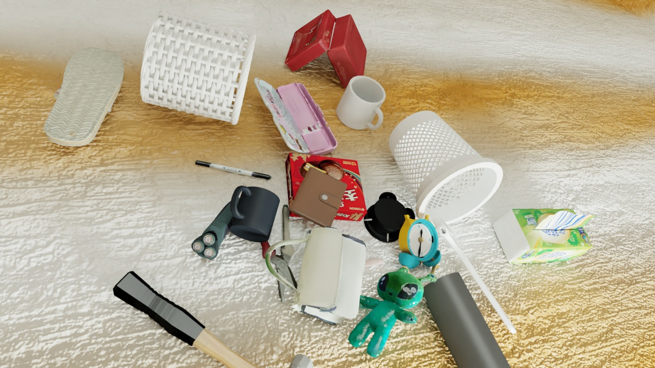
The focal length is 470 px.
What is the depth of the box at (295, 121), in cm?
103.9
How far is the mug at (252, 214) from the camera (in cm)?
82.6
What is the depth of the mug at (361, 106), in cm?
111.0
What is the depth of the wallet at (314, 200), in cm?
91.7
